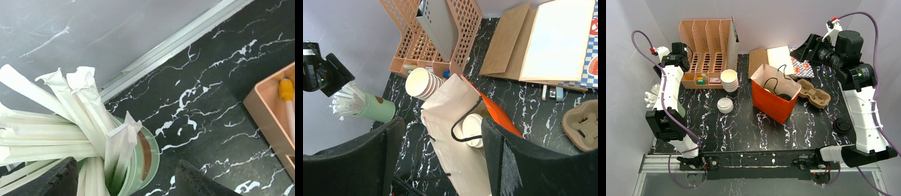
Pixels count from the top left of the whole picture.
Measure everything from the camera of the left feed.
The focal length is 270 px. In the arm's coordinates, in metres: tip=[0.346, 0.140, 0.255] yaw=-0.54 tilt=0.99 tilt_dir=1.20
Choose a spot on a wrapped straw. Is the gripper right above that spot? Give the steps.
Wrapped straw: pixel (38, 131)
Going straight down, the gripper lands at: (169, 160)
Offset right in the image ≈ -0.082 m
Offset up in the image ≈ 0.024 m
Image right, in the arm's axes = (cos(yaw), sin(yaw)) = (cos(-0.54), sin(-0.54)) = (0.858, -0.514)
Image up, in the arm's axes = (-sin(yaw), cos(yaw)) = (0.514, 0.858)
Move = offset right × image right + offset up × image up = -0.082 × (0.858, -0.514) + 0.024 × (0.514, 0.858) = (-0.058, 0.063) m
Goal = tip + move = (0.346, 0.140) + (-0.058, 0.063) = (0.288, 0.203) m
Length of the move = √((-0.058)² + 0.063²) = 0.086 m
Lined up (within 0.02 m)? 0.086 ≥ 0.02, so no
